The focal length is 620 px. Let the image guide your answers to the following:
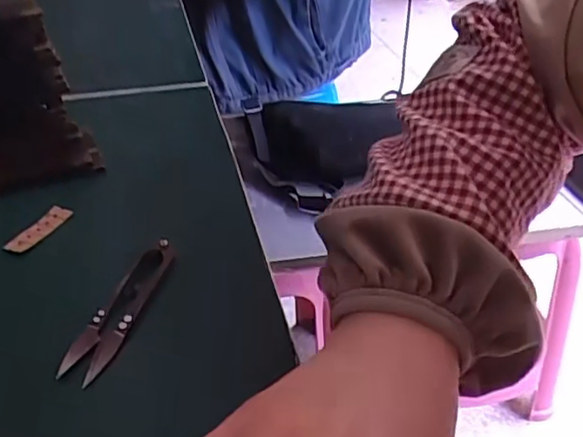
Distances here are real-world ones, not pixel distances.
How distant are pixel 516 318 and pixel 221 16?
34.16 inches

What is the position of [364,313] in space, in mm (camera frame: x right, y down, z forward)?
(30, 39, 253)

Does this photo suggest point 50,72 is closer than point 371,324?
No

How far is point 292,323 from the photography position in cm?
135.1

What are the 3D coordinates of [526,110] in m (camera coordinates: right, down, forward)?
(0.117, -0.054, 0.316)

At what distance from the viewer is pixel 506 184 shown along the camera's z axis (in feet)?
0.970

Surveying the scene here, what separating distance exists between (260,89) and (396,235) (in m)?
0.916

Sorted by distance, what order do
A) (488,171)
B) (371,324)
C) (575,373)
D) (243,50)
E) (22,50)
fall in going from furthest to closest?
(575,373)
(243,50)
(22,50)
(488,171)
(371,324)

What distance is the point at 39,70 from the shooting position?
45.4 cm

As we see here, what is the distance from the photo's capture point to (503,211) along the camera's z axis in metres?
0.292

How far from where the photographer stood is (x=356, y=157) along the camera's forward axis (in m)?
0.923

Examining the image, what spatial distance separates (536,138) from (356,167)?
0.613 metres

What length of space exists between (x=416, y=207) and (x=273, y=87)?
2.969 feet

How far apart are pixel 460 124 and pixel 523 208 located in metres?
0.051

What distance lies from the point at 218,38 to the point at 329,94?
29.5 cm

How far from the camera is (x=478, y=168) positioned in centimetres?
29.2

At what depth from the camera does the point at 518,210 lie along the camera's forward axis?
0.301 meters

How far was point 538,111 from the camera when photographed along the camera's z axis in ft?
1.035

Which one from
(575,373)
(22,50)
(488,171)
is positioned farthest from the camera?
(575,373)

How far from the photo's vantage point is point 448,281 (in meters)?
0.254

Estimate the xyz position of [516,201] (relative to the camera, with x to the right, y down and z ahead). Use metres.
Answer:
(0.106, -0.008, 0.300)

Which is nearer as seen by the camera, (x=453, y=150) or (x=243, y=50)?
(x=453, y=150)

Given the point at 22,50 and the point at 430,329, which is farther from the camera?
the point at 22,50
